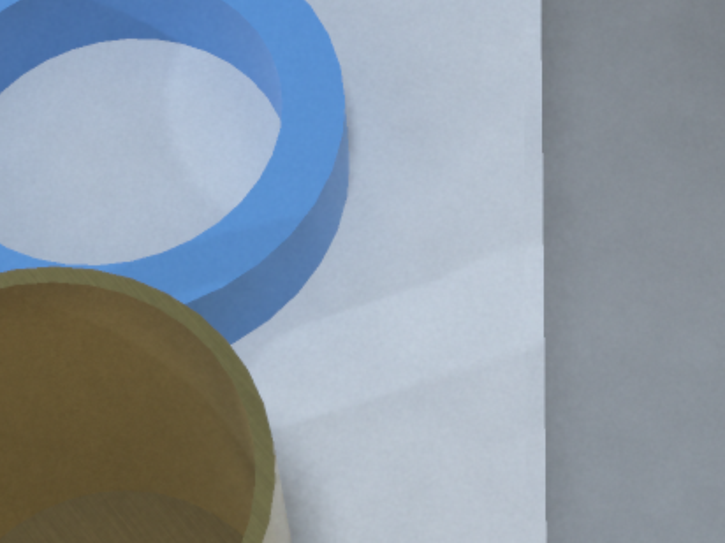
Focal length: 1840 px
- What's the depth to pixel (493, 471)? In centimeters, please.
- 37.2 cm
- From where the camera is, is pixel (208, 424) the more distant one compared to pixel (155, 215)? Write 1 for yes and 0 for no.
- 0
- Which is nearest the camera out of pixel (423, 85) and pixel (664, 413)?
- pixel (423, 85)
- Find the distance between pixel (129, 253) and the camera. In centimeters, please.
- 40.1 cm
- Guess how far pixel (273, 424) is from the lens. In centimeters, please.
- 37.9 cm
